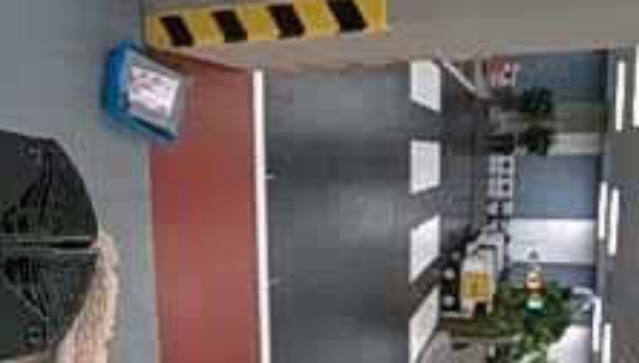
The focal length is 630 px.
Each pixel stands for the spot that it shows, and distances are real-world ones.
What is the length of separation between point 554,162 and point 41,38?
45.046ft

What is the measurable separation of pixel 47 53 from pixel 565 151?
539.94 inches

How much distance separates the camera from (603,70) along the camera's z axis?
534.62 inches

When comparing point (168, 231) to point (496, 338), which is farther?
point (496, 338)

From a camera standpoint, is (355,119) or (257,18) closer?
(257,18)

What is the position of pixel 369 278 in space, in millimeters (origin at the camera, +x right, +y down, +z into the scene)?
(401, 779, 4970)

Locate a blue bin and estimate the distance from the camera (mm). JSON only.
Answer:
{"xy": [142, 90], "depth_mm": 1895}

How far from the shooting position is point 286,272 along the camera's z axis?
3.27 metres

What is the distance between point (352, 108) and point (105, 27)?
2.72m

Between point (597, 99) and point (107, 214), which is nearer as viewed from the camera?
point (107, 214)

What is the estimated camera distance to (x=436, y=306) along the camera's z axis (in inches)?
323.07

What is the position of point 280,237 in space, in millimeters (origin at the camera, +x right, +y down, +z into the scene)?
(-201, 292, 3186)

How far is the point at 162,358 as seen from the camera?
2.13m

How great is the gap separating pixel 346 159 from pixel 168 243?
89.46 inches

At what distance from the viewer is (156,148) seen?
84.23 inches

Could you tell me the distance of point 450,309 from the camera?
8.50m

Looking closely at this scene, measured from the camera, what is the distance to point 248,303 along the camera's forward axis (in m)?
2.82

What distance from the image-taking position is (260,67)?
8.910 ft
